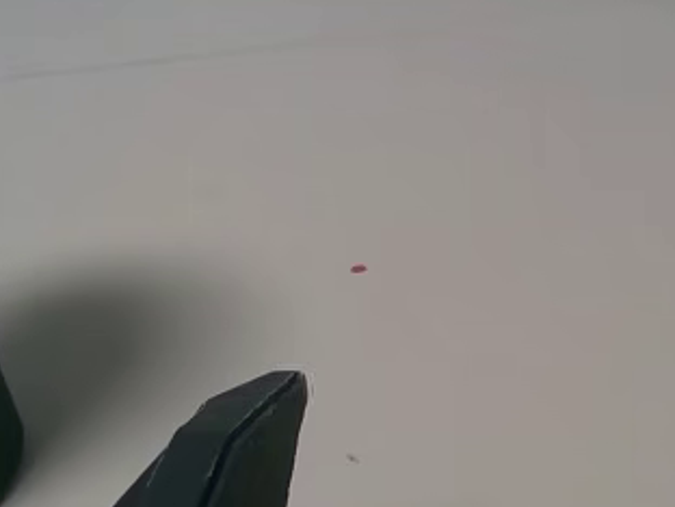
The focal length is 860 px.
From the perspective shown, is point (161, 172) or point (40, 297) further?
point (161, 172)

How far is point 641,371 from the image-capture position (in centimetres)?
19.6

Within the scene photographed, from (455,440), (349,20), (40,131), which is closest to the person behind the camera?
(455,440)

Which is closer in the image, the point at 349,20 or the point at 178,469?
the point at 178,469

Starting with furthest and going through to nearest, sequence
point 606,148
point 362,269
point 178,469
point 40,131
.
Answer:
point 40,131 → point 606,148 → point 362,269 → point 178,469

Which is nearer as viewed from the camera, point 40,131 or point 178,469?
point 178,469

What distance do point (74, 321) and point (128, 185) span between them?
8.1cm

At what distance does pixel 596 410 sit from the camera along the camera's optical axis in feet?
0.615

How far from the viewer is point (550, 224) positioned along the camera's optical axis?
258mm

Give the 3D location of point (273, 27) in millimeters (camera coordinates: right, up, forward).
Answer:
(-30, 114, 449)

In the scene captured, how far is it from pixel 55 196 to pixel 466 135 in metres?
0.147

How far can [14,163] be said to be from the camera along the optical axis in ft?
1.120

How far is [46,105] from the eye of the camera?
0.390 metres

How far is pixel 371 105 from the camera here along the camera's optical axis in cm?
35.1

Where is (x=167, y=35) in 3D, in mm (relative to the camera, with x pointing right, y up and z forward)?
(-84, 109, 454)

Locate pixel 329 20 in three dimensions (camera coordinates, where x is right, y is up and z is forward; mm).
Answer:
(-2, 118, 451)

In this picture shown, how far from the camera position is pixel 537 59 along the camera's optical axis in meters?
0.375

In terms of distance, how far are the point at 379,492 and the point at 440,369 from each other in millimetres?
42

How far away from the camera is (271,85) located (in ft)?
1.249

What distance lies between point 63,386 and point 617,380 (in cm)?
13.7

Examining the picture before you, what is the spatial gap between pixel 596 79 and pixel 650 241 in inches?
5.07

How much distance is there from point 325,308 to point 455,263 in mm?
41

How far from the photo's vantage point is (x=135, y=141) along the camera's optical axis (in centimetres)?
34.5
